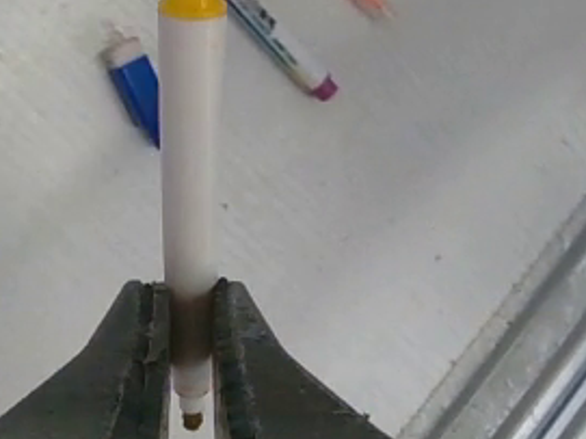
Does the surface at x=98, y=18 sit beyond the 100 millimetres mark from the camera? Return a boolean.
Answer: true
What's the difference between how far the surface at x=390, y=83 is and how far the surface at x=267, y=429 is from the camera? Reply in plain English.
Answer: 266 millimetres, approximately.
please estimate depth for the surface at x=271, y=178
Reply in plain English.
Answer: 329 millimetres, roughly.
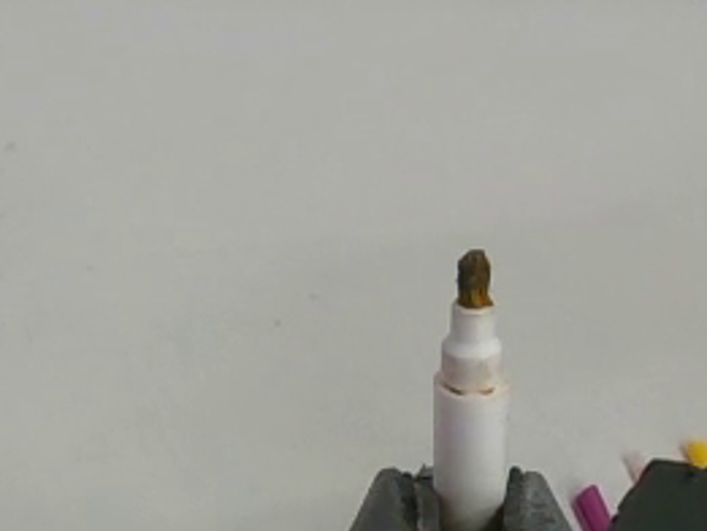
Does the surface at x=570, y=220 sit beyond the 800 millimetres mark from the camera? Return a boolean.
Answer: false
please estimate depth for the surface at x=361, y=437
Reply in plain English.
Answer: 525 millimetres, roughly.
